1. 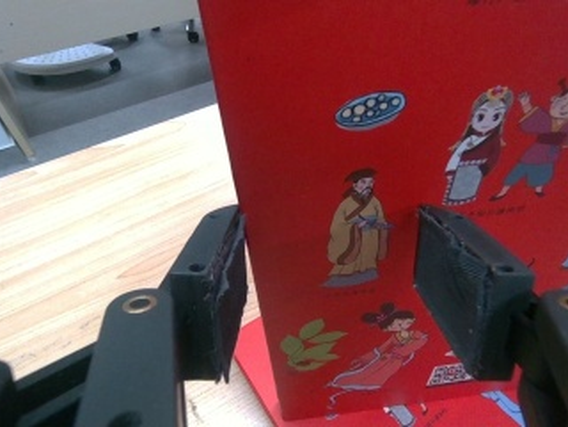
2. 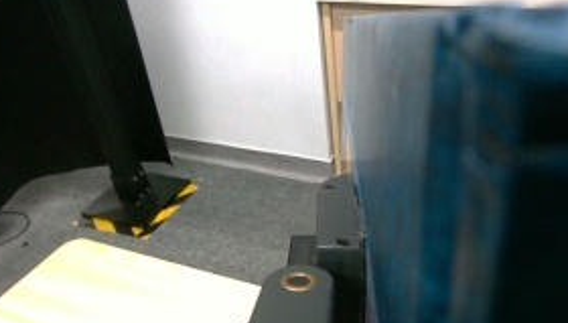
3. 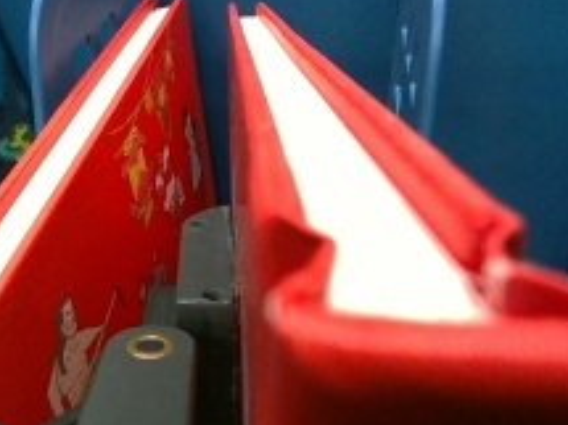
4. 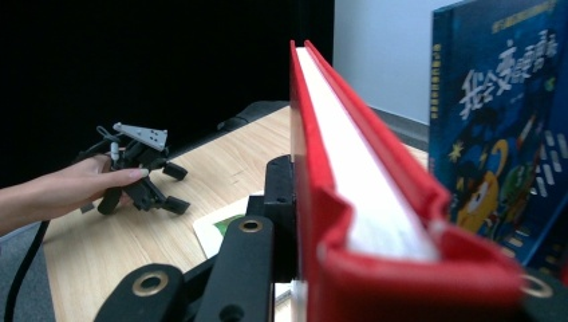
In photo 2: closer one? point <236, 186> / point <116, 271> point <116, 271>
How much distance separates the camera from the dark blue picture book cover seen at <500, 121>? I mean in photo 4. approx. 9.7 inches
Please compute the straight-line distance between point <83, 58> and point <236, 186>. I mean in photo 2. approx. 26.8 inches
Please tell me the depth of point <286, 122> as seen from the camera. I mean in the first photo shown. approx. 3.1 inches
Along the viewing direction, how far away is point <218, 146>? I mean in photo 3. approx. 8.8 inches
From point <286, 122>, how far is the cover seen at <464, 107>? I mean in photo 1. approx. 1.5 inches
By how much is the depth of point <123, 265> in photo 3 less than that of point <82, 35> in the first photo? 44.8 inches
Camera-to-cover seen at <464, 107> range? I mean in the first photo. approx. 3.2 inches
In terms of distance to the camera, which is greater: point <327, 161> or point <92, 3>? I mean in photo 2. point <327, 161>
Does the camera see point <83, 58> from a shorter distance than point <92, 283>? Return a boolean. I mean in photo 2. false
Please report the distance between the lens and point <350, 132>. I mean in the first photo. approx. 3.2 inches
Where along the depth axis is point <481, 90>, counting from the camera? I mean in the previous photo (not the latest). approx. 8.0 inches
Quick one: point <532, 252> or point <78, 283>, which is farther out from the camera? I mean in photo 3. point <532, 252>
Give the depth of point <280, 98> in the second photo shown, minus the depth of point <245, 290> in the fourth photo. 62.6 inches
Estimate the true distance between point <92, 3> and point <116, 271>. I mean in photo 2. approx. 41.3 inches
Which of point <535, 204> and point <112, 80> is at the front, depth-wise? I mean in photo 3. point <112, 80>
